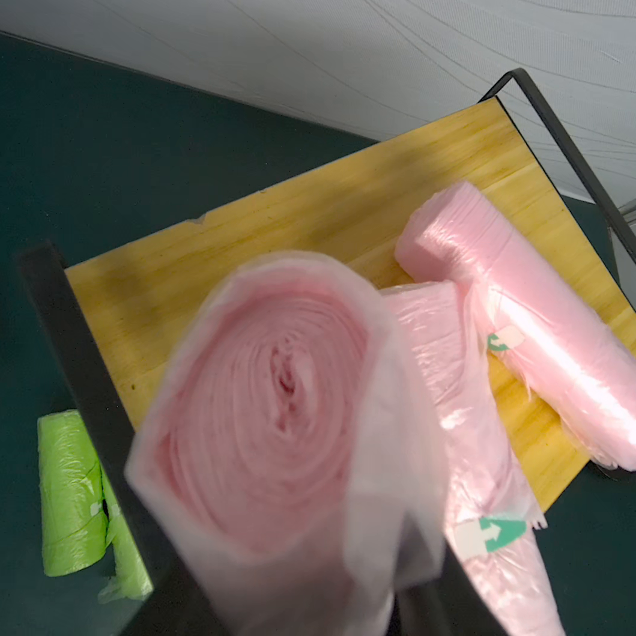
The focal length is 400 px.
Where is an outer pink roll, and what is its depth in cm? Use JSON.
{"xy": [558, 345], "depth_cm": 17.9}
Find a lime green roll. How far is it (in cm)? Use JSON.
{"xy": [73, 515], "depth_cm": 37.4}
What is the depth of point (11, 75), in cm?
52.9
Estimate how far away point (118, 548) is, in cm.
38.5
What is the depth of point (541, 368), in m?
0.183
